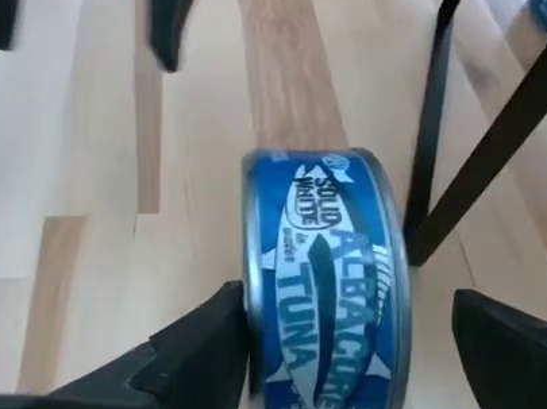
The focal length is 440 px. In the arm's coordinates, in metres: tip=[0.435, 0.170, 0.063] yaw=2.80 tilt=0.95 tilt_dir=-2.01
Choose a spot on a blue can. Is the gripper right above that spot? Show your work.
Blue can: at (322, 301)
Spot straight below the gripper: (357, 305)
Offset right in the image: about -0.011 m
Offset up in the image: about -0.007 m
Image right, in the arm's axes = (cos(yaw), sin(yaw)) = (cos(2.80), sin(2.80)) = (-0.942, 0.335)
Image up, in the arm's axes = (-sin(yaw), cos(yaw)) = (-0.335, -0.942)
Move = offset right * image right + offset up * image up = -0.011 * (-0.942, 0.335) + (-0.007) * (-0.335, -0.942) = (0.013, 0.003) m
Target = tip + move = (0.435, 0.170) + (0.013, 0.003) = (0.448, 0.173) m
Distance to move = sqrt(0.013^2 + 0.003^2) = 0.013 m
Lined up (within 0.02 m)? 0.013 < 0.02, so yes
